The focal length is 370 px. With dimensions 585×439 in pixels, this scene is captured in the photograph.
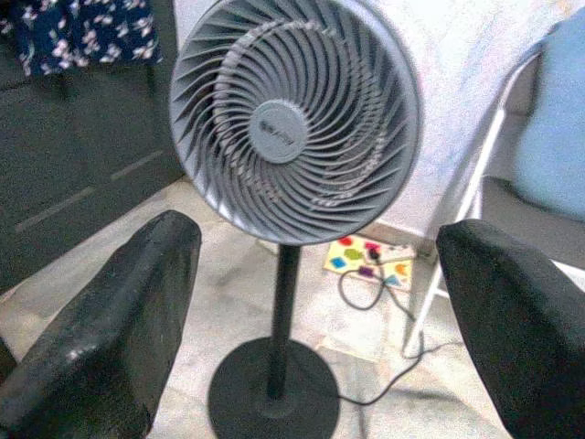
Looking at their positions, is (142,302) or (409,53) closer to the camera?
(142,302)

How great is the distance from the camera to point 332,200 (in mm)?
358

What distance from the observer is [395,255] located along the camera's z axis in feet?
3.759

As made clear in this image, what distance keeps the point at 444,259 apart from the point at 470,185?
796 millimetres

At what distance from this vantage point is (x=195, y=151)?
38.9cm

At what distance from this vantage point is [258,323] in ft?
3.059

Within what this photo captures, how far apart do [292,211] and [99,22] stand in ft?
2.807

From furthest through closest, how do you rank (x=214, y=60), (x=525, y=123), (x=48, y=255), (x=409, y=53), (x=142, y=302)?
(x=48, y=255), (x=525, y=123), (x=214, y=60), (x=409, y=53), (x=142, y=302)

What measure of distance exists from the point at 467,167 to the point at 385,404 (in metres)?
0.643

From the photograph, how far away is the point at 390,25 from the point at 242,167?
0.616 ft

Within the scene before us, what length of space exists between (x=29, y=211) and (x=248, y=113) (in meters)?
0.837

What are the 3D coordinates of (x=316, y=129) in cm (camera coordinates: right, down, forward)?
(2.3, -8.0, 33.7)

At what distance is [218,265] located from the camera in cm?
108.2

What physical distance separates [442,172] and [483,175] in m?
0.175

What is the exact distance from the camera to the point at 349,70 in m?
0.316

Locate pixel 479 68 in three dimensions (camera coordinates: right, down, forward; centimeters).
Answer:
(45.1, -35.9, 88.5)

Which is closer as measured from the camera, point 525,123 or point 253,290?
point 525,123

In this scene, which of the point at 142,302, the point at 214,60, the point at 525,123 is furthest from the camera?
the point at 525,123

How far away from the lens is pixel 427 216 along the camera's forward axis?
3.700ft

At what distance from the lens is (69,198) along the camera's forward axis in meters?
1.014

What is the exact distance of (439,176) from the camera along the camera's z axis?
105.8 centimetres

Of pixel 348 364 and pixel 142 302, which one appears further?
pixel 348 364

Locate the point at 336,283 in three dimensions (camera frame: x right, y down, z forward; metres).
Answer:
(0.127, 0.187, 1.049)
